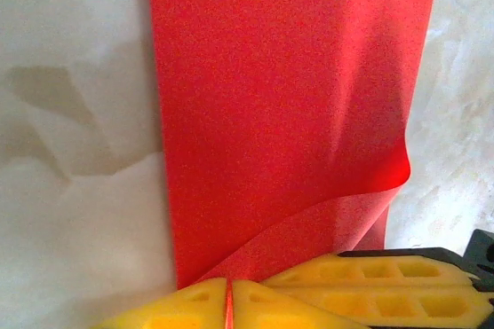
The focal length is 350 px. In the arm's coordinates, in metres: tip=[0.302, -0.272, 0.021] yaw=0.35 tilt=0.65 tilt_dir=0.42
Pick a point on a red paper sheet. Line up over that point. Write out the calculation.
Red paper sheet: pixel (289, 52)
Spot straight below the gripper: (215, 282)
Offset right in the image ≈ 0.020 m
Offset up in the image ≈ 0.061 m
Image right, in the arm's axes = (cos(yaw), sin(yaw)) = (cos(0.35), sin(0.35)) = (0.939, 0.343)
Image up, in the arm's axes = (-sin(yaw), cos(yaw)) = (-0.343, 0.939)
Move = offset right × image right + offset up × image up = 0.020 × (0.939, 0.343) + 0.061 × (-0.343, 0.939) = (-0.002, 0.064) m
New position = tip + move = (0.302, -0.272) + (-0.002, 0.064) = (0.300, -0.208) m
Length of the move = √((-0.002)² + 0.064²) = 0.064 m
Lined up to begin with (within 0.02 m)? 0.064 ≥ 0.02, so no
